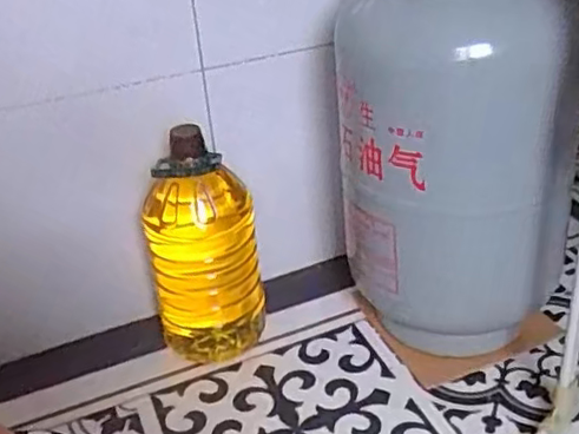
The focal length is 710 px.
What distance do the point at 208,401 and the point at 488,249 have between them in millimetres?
445

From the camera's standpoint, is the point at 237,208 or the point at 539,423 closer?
the point at 539,423

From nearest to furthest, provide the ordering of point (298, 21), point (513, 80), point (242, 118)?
1. point (513, 80)
2. point (298, 21)
3. point (242, 118)

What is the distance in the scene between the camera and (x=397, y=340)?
107.2cm

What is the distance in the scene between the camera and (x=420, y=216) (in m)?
0.873

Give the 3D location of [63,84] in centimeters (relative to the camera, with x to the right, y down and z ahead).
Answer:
(-29.7, -17.6, 93.7)

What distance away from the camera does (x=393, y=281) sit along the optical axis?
962 millimetres

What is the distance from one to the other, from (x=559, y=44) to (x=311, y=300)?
0.597 meters

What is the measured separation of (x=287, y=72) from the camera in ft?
3.510

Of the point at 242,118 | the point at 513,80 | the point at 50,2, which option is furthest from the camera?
the point at 242,118

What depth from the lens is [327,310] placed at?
3.810ft

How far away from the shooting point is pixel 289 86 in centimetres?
109.1

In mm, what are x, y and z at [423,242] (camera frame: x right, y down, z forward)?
(171, 31, 896)

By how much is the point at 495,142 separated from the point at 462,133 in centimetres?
3.7

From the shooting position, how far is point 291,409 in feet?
3.245

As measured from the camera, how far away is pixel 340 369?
3.410 ft

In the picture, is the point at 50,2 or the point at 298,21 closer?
the point at 50,2

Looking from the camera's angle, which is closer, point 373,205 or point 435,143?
point 435,143

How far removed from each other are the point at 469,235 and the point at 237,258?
33.3 cm

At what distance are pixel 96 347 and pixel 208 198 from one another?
0.996 ft

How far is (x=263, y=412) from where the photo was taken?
984 mm

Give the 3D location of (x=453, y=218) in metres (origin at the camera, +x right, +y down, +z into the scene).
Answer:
(0.198, 0.001, 0.847)

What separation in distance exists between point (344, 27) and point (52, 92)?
0.393 metres
